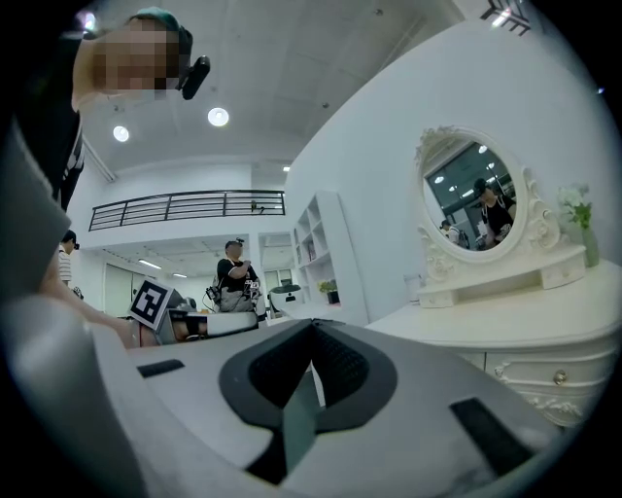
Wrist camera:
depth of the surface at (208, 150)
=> 11.1 feet.
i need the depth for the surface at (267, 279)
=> 15.9 feet.
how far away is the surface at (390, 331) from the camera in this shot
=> 1.6 feet.
